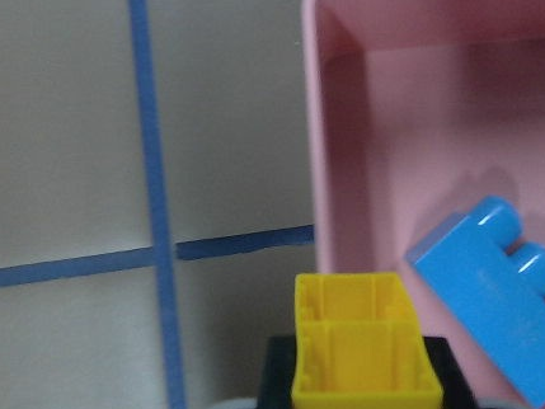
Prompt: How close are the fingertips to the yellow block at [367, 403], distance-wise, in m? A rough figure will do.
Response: About 0.04 meters

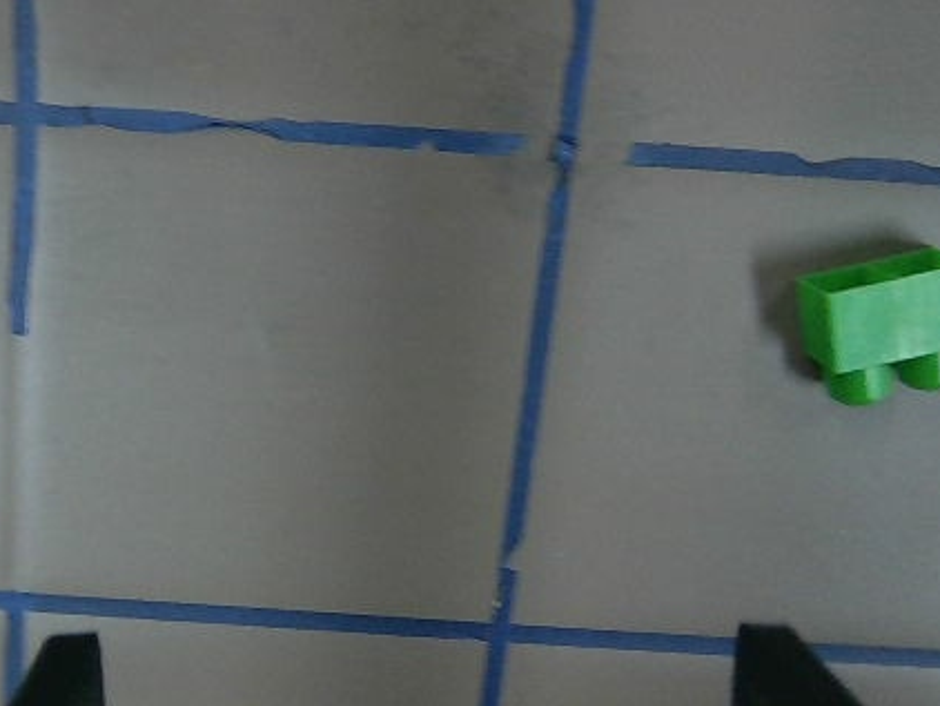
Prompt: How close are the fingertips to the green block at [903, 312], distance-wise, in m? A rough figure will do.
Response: About 0.36 meters

